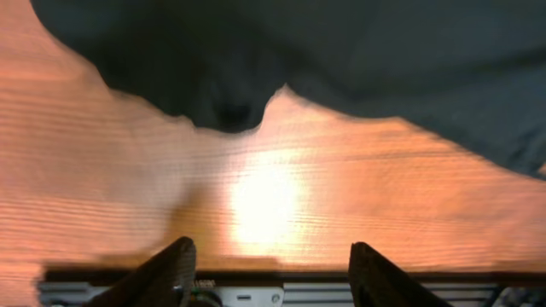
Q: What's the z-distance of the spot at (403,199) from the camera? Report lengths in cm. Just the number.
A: 31.1
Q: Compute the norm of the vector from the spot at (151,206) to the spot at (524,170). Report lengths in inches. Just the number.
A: 16.2
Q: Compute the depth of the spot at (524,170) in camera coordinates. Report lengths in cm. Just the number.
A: 31.5
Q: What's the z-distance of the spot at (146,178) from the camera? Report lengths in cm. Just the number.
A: 25.8
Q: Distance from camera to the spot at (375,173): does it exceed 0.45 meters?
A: No
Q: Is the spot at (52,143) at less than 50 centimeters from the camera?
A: Yes
